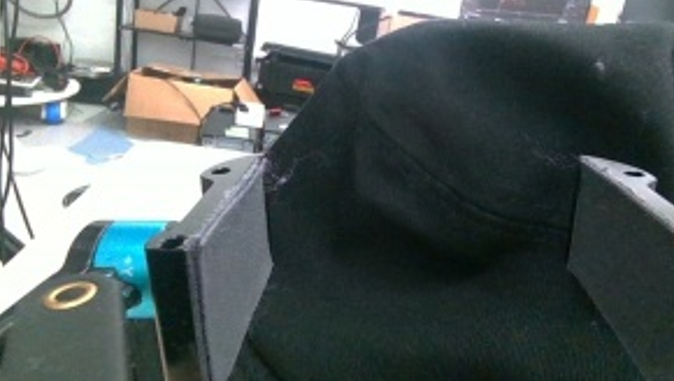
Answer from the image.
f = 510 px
Need the farther of pixel (326,249) and the hat located at (484,226) from the camera.
Pixel (326,249).
Range to pixel (49,291) (millimetres)?
67 mm.
How far off is pixel (540,105) from whoever took this picture (millimetres)?
138 mm.
Which is nearest the camera out of pixel (514,119) and pixel (82,126)?
Pixel (514,119).
